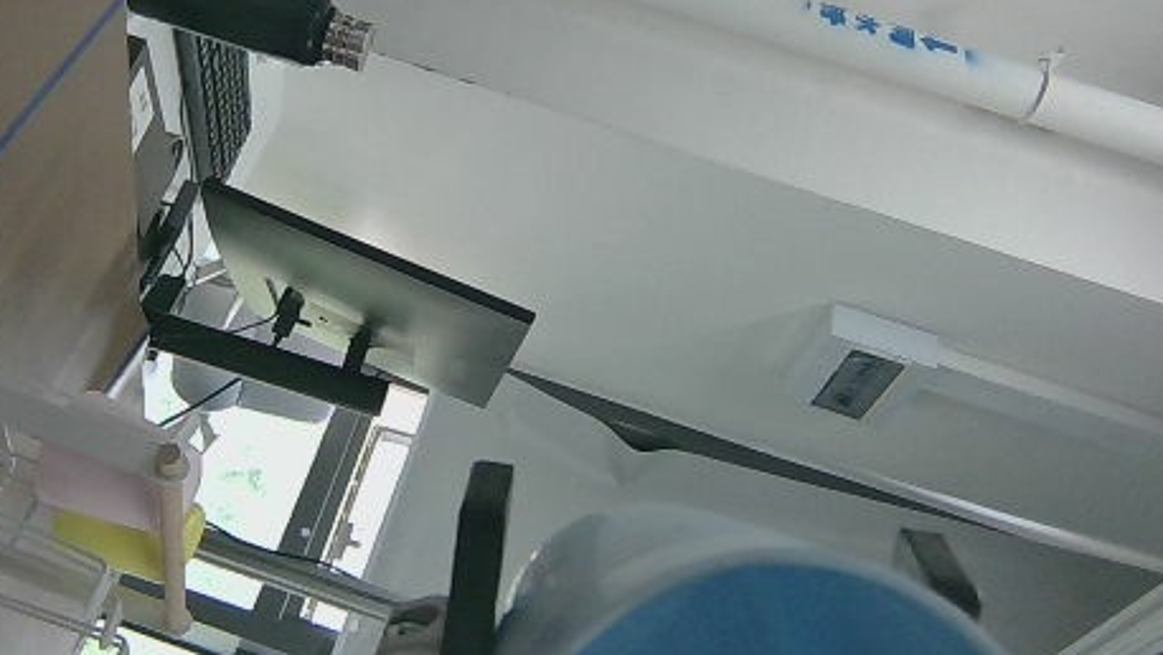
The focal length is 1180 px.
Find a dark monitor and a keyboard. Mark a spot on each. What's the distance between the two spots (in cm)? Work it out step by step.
Dark monitor: at (432, 331), depth ≈ 115.4 cm
Keyboard: at (217, 102), depth ≈ 141.8 cm
Difference across the image ≈ 35.6 cm
Depth difference = 141.8 - 115.4 = 26.4 cm
Distance = sqrt(difference across the image^2 + depth difference^2) = sqrt(35.6^2 + 26.4^2) = 44.3 cm
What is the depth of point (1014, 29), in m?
2.778
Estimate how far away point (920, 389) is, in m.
2.700
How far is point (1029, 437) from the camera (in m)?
2.746
